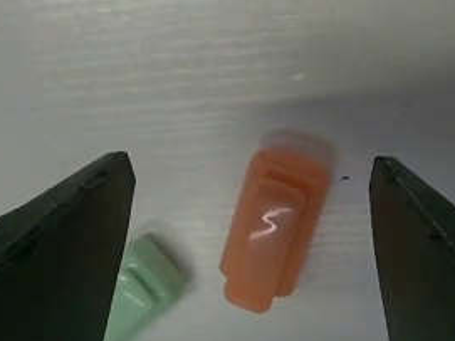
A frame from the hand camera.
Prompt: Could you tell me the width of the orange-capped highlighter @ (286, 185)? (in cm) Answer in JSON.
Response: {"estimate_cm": 2.3}

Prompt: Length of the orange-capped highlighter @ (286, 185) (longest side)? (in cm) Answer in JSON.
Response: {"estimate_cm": 4.8}

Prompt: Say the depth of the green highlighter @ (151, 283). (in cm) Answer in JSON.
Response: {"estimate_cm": 19.8}

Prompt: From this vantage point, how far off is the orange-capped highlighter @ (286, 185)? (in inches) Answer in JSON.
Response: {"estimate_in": 7.1}

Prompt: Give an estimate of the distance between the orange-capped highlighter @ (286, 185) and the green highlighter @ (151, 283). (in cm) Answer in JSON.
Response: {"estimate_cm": 5.4}

